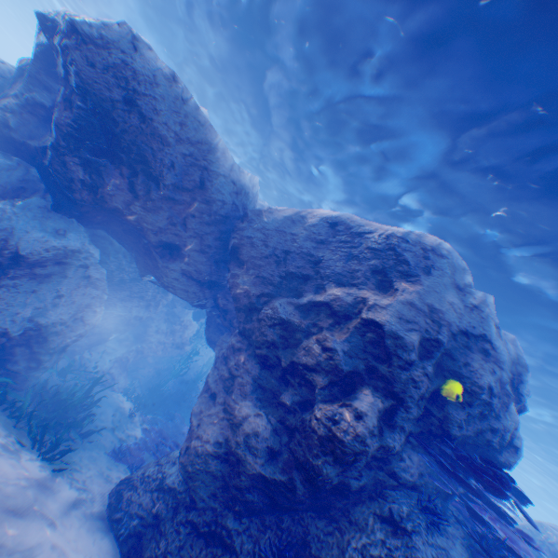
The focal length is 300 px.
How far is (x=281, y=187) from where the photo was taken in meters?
17.9

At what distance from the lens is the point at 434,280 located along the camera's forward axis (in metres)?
5.91

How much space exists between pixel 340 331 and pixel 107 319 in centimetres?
864

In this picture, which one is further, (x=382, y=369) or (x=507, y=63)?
(x=507, y=63)

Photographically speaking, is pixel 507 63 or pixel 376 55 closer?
pixel 507 63

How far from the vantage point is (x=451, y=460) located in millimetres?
5943

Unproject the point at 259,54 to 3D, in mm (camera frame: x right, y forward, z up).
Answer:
(-670, 10292, 7713)

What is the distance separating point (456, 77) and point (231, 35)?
26.6ft

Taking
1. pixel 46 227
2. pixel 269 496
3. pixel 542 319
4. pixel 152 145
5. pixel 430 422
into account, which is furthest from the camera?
pixel 542 319

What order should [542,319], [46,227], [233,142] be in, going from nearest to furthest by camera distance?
1. [46,227]
2. [542,319]
3. [233,142]

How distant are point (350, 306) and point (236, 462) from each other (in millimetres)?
3581

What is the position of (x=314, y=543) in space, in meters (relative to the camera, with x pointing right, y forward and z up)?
(0.57, 4.80, -4.28)

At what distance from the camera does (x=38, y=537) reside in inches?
168

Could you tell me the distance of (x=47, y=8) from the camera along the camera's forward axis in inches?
942

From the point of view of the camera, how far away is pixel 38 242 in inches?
255

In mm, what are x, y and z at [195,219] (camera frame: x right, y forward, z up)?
(-2054, 7320, 1457)

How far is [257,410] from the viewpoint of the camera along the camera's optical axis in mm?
5823

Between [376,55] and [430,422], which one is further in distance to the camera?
[376,55]

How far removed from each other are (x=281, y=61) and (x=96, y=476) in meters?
13.0

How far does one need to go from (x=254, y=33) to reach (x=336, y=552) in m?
13.3

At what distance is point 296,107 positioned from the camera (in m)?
11.1

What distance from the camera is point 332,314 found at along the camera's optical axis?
5.99 metres

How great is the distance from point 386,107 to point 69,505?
11544mm
